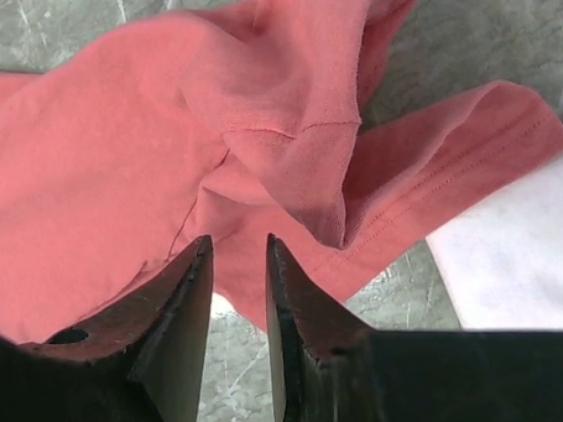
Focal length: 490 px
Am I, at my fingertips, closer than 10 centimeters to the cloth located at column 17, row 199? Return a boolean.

False

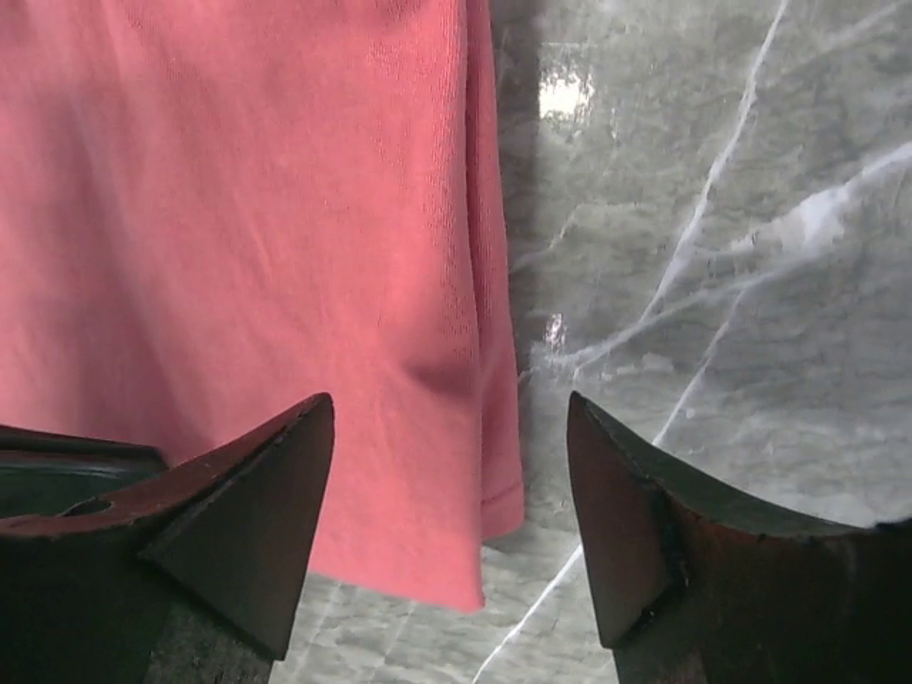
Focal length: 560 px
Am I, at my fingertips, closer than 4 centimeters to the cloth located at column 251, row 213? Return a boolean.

False

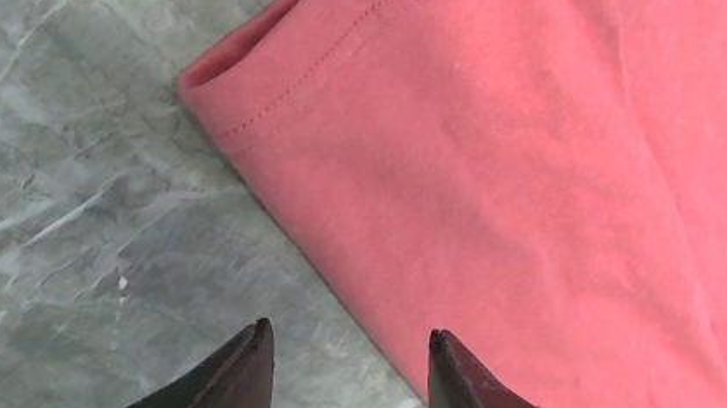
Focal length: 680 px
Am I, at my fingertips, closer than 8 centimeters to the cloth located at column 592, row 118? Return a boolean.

False

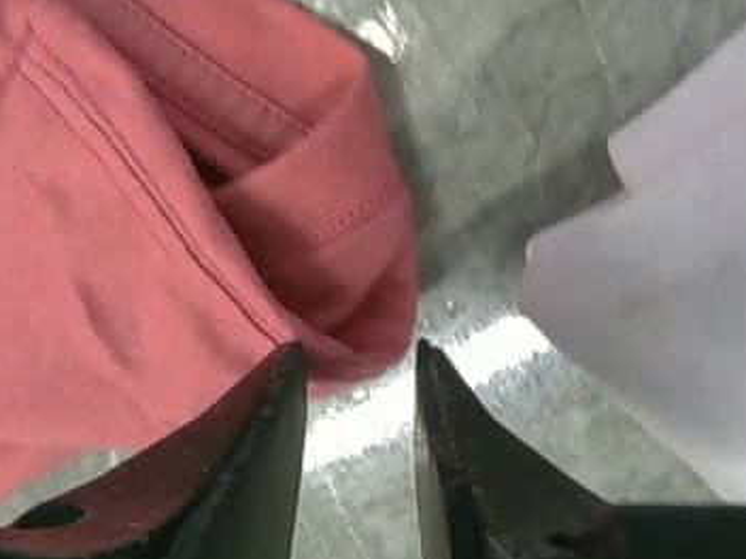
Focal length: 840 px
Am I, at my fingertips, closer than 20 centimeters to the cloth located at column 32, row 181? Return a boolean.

True

